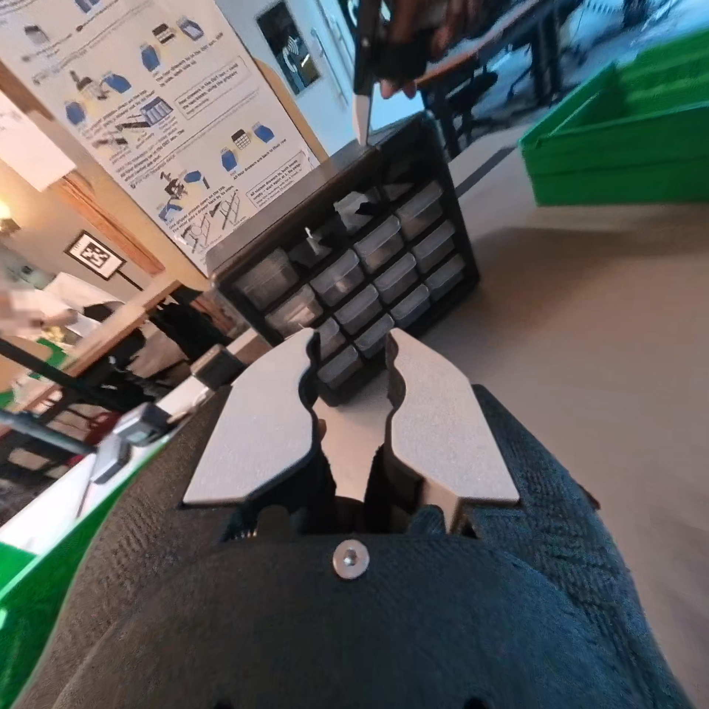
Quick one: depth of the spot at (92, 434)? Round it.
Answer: About 202 centimetres
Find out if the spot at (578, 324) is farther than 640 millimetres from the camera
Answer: No
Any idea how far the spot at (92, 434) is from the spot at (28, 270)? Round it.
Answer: About 441 centimetres
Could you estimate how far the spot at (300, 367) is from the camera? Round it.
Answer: About 10 centimetres
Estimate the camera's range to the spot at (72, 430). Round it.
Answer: About 216 centimetres
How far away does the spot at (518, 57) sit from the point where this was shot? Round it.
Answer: About 388 centimetres
